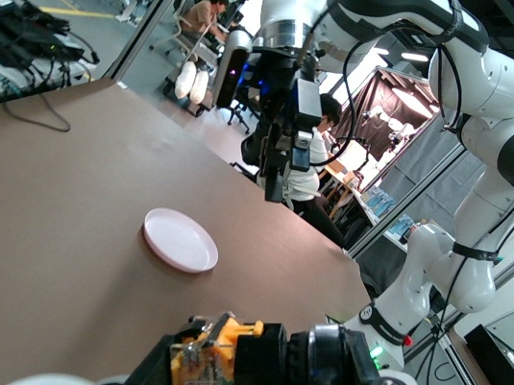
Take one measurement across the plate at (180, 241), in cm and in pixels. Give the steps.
Actual size ≈ 18.6 cm
Edges: (146, 216), (213, 267)
Apparent size = √((213 − 146)² + (267 − 216)²) = 84 px
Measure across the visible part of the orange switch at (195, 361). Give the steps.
Actual size ≈ 2.6 cm
Edges: (170, 353), (233, 375)
Apparent size = √((233 − 170)² + (375 − 353)²) = 67 px
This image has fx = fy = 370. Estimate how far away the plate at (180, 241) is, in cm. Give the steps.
Depth = focal length × actual size ÷ apparent size = 370 × 18.6 ÷ 84 = 81.9 cm
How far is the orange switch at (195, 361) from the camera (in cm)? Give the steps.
Depth = focal length × actual size ÷ apparent size = 370 × 2.6 ÷ 67 = 14.4 cm
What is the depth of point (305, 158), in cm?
47.8
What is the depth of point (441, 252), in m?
0.918
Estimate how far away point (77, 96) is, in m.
1.048
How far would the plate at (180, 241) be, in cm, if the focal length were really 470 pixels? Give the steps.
Depth = focal length × actual size ÷ apparent size = 470 × 18.6 ÷ 84 = 104.1 cm
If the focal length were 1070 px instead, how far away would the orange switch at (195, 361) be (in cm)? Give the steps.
Depth = focal length × actual size ÷ apparent size = 1070 × 2.6 ÷ 67 = 41.5 cm
